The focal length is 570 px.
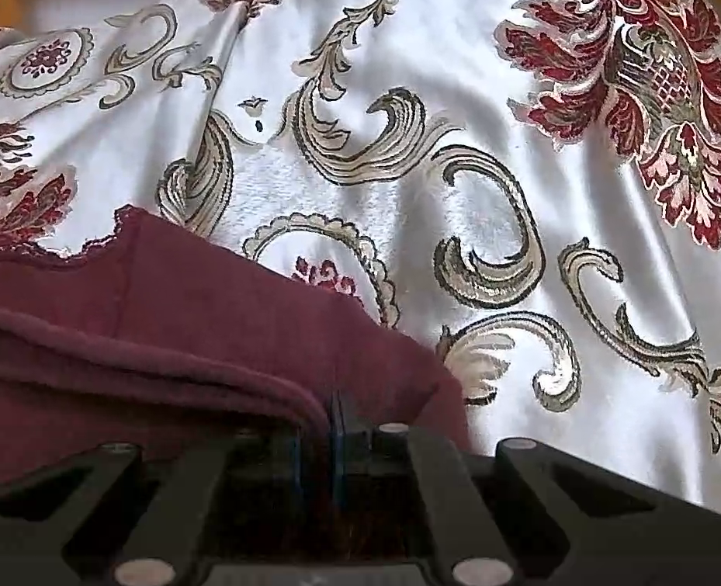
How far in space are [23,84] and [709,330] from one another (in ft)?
1.29

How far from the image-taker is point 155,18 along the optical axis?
335 millimetres

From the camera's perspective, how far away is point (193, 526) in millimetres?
63

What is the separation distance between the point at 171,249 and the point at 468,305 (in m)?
0.10

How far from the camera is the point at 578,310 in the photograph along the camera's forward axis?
0.19m

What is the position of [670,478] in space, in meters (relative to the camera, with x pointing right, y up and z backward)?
(0.087, -0.052, -0.139)

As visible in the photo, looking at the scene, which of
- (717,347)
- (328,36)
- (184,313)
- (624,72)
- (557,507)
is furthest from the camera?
(328,36)

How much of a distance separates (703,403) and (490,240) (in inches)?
3.70

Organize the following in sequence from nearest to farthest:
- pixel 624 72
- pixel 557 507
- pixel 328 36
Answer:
pixel 557 507 < pixel 624 72 < pixel 328 36

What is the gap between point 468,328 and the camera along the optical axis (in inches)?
7.35

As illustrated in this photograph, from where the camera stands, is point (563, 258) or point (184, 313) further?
point (563, 258)

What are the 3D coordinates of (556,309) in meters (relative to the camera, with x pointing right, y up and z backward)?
(0.066, -0.006, -0.187)

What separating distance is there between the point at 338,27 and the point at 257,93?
0.200 ft

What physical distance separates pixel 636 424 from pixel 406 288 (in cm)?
9.3

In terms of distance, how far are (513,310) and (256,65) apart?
0.610 feet

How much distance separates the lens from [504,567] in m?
0.06

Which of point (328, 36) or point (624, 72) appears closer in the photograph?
point (624, 72)

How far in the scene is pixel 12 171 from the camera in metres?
0.23

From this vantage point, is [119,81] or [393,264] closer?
[393,264]

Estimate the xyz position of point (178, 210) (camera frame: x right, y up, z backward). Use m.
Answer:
(-0.073, 0.033, -0.223)

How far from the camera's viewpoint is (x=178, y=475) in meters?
0.08

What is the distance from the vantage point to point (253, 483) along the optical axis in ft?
0.29

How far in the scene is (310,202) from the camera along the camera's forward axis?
23.5cm
